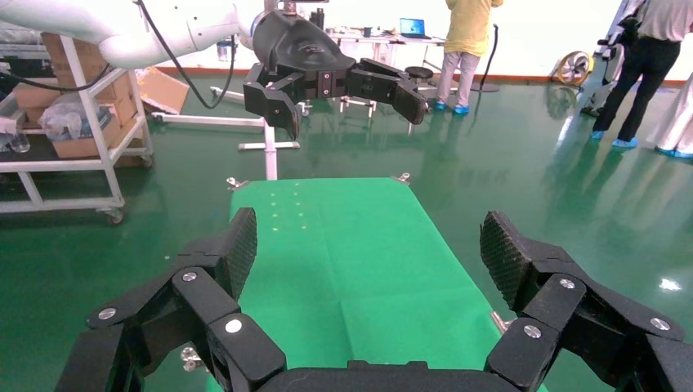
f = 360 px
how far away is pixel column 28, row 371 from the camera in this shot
105.4 centimeters.
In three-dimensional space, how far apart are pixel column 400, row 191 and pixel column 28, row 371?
Estimated: 124.2 centimeters.
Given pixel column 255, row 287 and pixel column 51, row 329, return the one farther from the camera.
Pixel column 51, row 329 lies farther out.
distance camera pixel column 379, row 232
The camera is 94.9 centimeters from pixel column 379, row 232.
